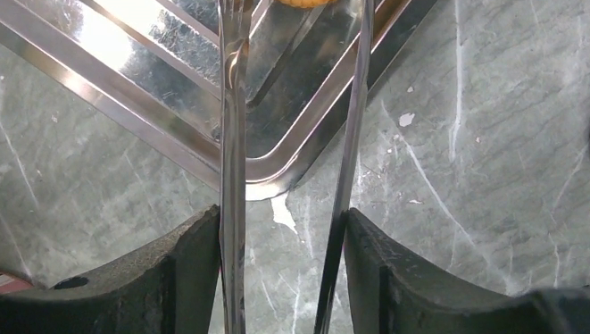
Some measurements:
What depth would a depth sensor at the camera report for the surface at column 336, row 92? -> 19.4 cm
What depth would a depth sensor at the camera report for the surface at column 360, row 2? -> 18.1 cm
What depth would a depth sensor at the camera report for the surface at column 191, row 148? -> 20.9 cm
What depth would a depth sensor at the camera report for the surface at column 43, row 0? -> 20.1 cm
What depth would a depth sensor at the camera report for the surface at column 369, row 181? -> 21.2 cm
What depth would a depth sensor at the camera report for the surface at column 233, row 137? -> 15.3 cm
